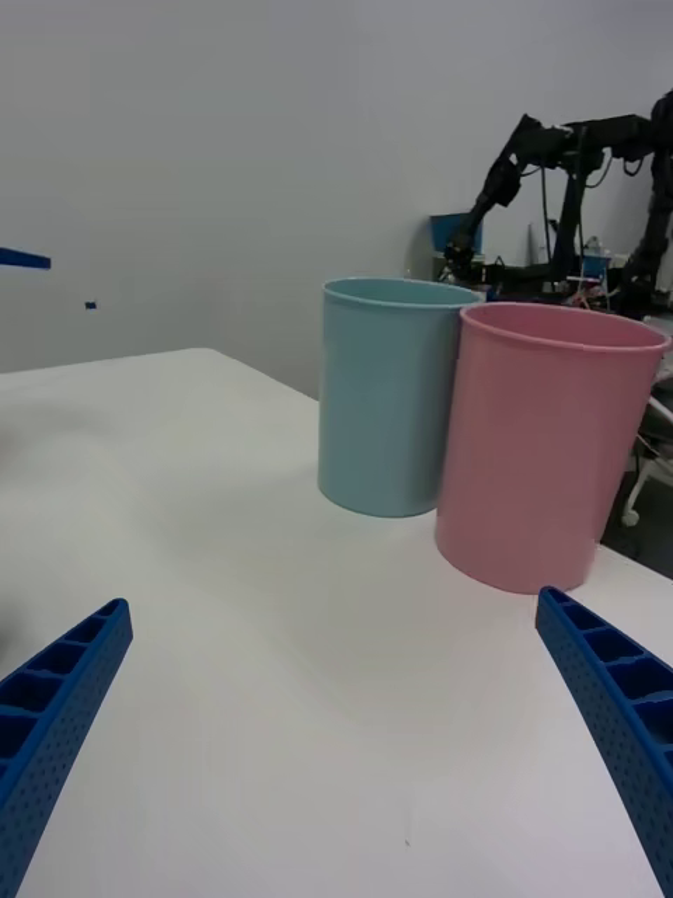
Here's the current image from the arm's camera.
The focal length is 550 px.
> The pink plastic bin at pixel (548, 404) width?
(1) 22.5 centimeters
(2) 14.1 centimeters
(2)
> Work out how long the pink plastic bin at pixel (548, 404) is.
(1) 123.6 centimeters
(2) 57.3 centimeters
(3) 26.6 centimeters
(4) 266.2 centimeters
(3)
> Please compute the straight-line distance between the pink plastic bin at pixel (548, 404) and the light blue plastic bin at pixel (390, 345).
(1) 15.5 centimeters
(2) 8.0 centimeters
(1)
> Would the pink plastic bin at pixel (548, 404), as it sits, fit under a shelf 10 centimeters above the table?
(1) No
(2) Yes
(1)
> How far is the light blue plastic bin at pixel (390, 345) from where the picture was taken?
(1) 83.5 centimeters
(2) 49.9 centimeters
(2)
